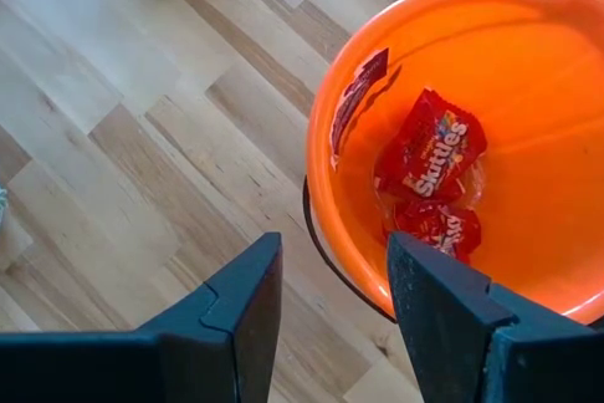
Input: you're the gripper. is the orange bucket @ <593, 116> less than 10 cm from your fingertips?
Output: No
